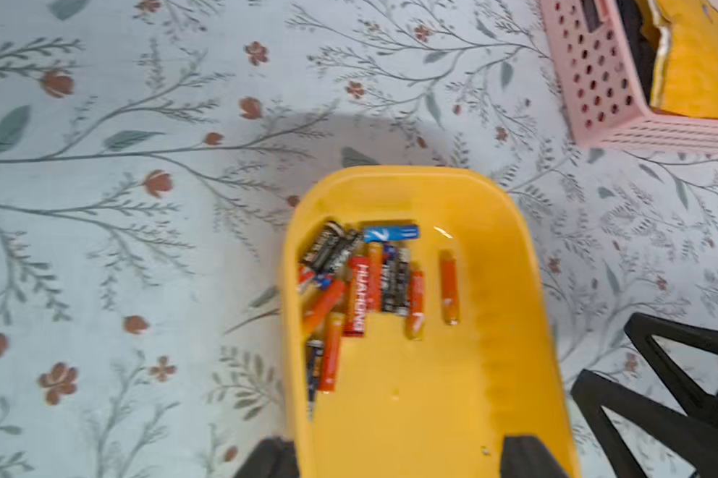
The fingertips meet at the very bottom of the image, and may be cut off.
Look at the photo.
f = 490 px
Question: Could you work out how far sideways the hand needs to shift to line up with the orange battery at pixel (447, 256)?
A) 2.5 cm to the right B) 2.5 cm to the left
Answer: A

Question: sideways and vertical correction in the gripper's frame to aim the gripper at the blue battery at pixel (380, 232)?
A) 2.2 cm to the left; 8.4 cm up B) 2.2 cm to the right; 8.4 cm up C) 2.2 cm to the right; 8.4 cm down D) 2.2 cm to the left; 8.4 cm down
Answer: D

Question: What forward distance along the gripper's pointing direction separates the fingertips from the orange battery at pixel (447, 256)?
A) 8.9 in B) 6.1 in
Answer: A

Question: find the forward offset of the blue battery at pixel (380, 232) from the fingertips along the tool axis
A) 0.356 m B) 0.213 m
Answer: B

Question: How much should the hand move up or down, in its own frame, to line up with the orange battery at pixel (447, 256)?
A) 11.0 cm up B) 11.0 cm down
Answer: B

